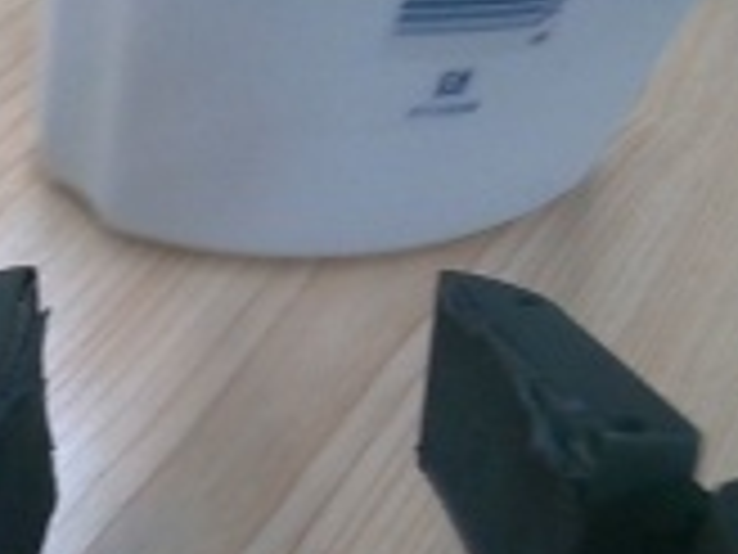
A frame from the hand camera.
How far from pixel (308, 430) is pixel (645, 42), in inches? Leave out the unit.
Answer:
3.0
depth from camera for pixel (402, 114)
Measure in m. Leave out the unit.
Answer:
0.148
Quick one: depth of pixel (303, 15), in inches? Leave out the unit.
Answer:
5.1
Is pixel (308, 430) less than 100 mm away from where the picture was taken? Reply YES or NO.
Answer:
NO
